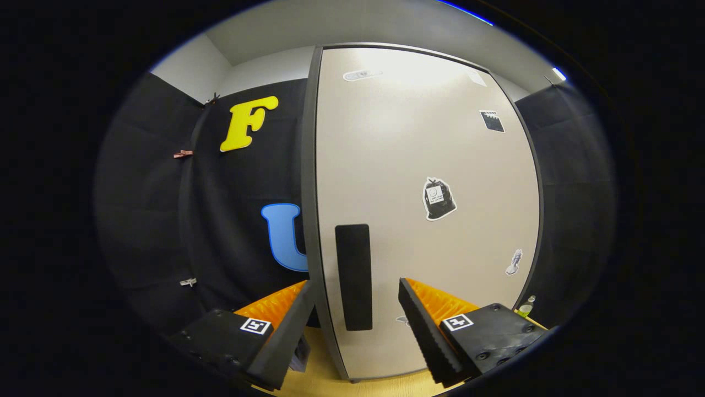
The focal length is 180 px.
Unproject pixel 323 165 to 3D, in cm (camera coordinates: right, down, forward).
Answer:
(-3.9, -5.3, 20.2)

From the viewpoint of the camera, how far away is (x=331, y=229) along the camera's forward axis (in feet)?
0.655

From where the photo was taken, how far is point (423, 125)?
0.659 ft

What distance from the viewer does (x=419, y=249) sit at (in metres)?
0.197

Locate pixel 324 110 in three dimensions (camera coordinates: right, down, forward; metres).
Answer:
(-0.042, -0.144, 0.203)

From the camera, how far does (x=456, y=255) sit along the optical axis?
0.196 meters

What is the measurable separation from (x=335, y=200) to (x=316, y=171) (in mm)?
46

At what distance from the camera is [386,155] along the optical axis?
20.1 centimetres

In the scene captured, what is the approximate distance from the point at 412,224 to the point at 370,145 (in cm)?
11.6

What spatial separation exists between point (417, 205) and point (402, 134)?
3.98 inches

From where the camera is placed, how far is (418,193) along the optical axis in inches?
7.85

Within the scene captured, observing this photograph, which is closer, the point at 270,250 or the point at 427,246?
the point at 427,246

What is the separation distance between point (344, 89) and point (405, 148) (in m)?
0.133

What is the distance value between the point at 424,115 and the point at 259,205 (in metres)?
0.651

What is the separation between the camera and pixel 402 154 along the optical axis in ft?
0.658

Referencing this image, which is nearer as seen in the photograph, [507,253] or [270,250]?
[507,253]

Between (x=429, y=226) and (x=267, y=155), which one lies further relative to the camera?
(x=267, y=155)

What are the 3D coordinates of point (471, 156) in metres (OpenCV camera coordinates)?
(0.154, -0.075, 0.199)

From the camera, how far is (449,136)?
0.657ft

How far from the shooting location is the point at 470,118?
20.0cm

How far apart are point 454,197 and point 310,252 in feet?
0.619
